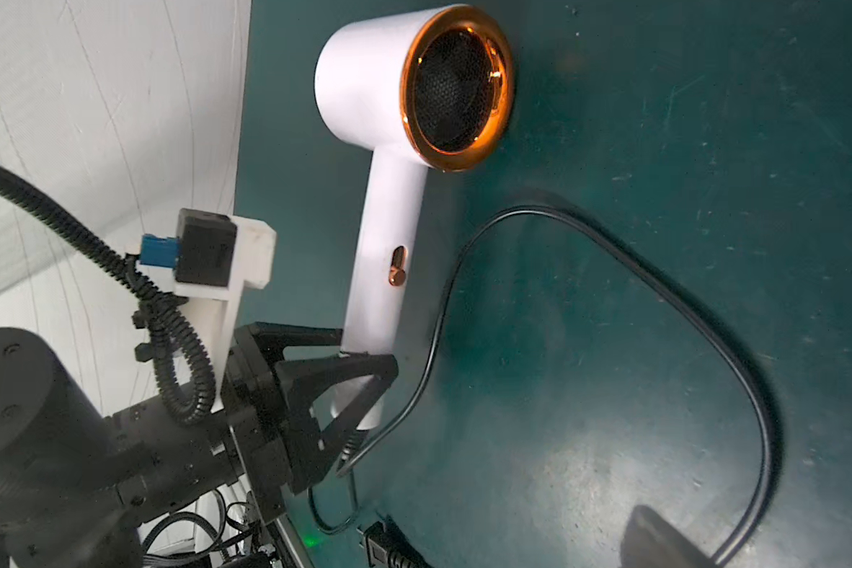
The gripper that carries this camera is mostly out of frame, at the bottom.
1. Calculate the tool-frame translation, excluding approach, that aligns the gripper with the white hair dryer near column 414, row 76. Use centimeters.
right by 1.6; up by 5.8
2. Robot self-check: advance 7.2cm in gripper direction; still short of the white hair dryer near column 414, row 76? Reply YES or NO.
YES
